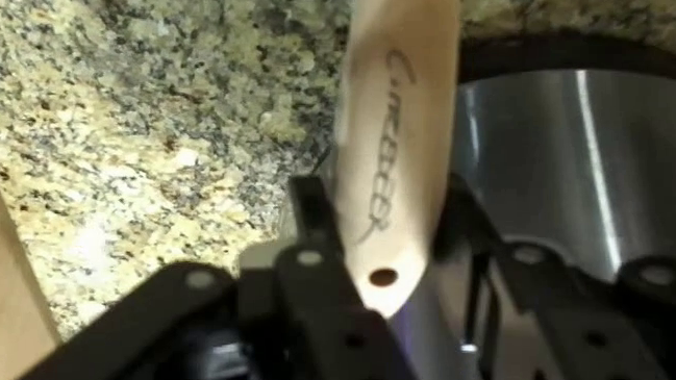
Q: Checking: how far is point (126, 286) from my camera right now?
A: The camera is 0.586 m from point (126, 286).
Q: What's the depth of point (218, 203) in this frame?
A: Maybe 0.488 m.
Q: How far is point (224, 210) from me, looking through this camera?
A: About 0.494 m.
